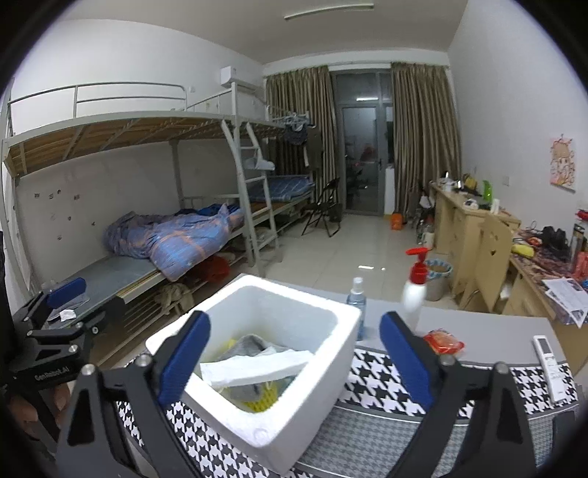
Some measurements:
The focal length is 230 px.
Please estimate how far pixel x=116, y=263 lies from pixel x=397, y=294. In m, please.
Close to 2.34 meters.
How far is the white cloth near x=257, y=370 from me, looking through this camera, in m?
Close to 0.17 meters.
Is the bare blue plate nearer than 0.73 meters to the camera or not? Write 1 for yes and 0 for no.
I can't tell, because I don't see any bare blue plate.
quick q: pixel x=310, y=242 farther from cam than pixel x=119, y=198? Write 1 for yes and 0 for no.
1
